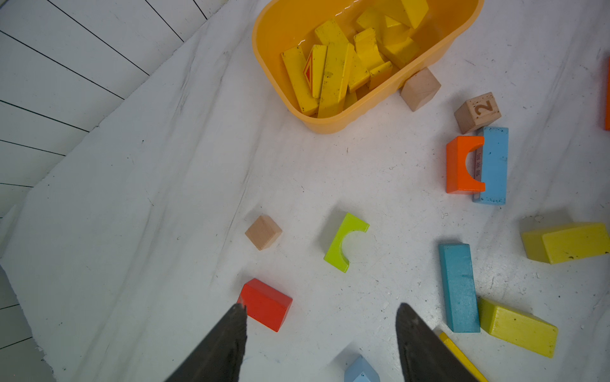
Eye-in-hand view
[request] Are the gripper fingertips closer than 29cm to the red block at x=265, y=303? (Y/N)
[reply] Y
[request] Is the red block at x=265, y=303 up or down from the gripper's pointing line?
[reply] down
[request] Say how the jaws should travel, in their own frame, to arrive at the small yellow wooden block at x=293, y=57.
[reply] left: 2.9cm / up: 10.9cm / forward: 27.6cm
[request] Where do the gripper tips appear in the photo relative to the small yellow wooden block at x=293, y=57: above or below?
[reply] below
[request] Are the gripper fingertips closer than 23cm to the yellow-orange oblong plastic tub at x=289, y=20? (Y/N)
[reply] N
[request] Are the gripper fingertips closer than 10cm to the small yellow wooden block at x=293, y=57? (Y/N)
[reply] N
